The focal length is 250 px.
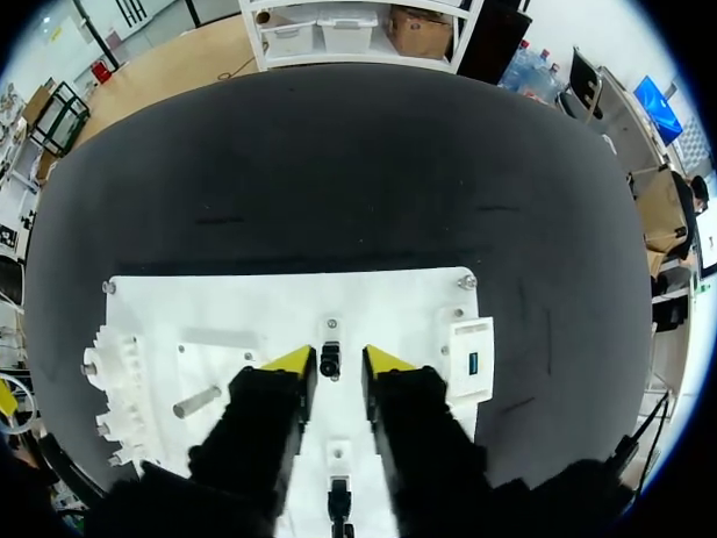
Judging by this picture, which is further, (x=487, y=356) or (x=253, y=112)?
(x=253, y=112)

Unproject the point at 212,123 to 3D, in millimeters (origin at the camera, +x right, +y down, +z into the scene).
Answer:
(-135, -134, 168)

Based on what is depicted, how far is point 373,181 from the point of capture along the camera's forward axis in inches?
6.42

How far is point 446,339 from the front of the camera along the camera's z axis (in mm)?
126

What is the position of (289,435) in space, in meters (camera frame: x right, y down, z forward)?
(-0.020, 0.051, 0.060)

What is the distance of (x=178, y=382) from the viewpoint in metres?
0.122

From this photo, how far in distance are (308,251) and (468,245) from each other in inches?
4.25

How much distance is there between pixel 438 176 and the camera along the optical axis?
0.168 m

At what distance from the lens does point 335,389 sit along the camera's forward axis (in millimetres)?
131

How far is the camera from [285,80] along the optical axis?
0.182 meters

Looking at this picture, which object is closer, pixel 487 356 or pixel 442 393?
pixel 442 393

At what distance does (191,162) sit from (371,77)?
0.187m

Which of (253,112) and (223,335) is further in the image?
(253,112)

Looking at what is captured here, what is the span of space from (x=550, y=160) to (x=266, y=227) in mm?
283

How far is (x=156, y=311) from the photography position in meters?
0.131

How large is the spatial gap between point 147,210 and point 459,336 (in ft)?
0.828

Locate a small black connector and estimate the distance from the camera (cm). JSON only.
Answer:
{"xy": [329, 358], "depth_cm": 10.6}

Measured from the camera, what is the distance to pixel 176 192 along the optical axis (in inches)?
6.05
